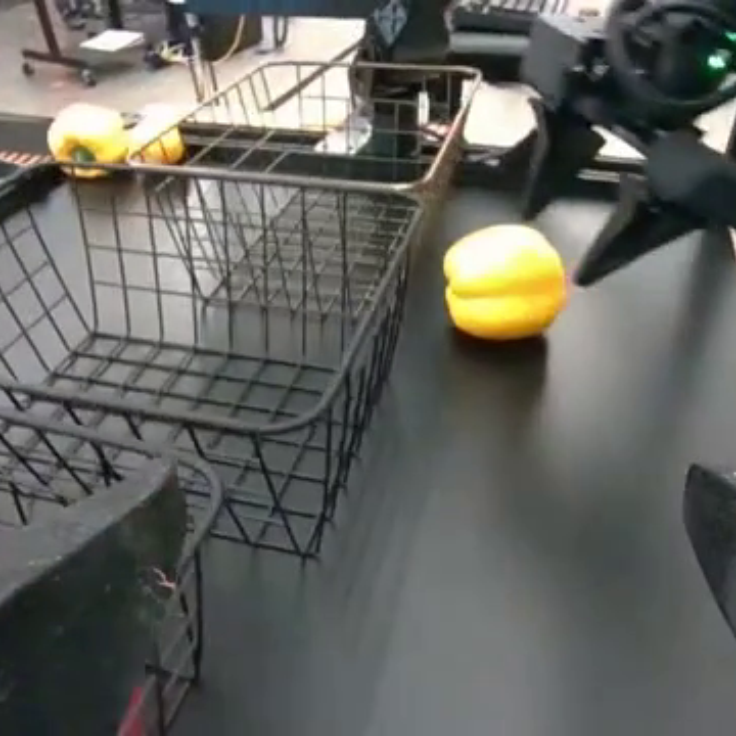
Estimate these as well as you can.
Q1. The gripper must shift which way to line up with the yellow fruit at (503, 268), left or right?
A1. Right

Q2. Is the yellow fruit at (503, 268) beyond where the jaws end up after a 6.4 inches advance along their pointing direction? Write 1 for yes and 0 for no.
A2. 1

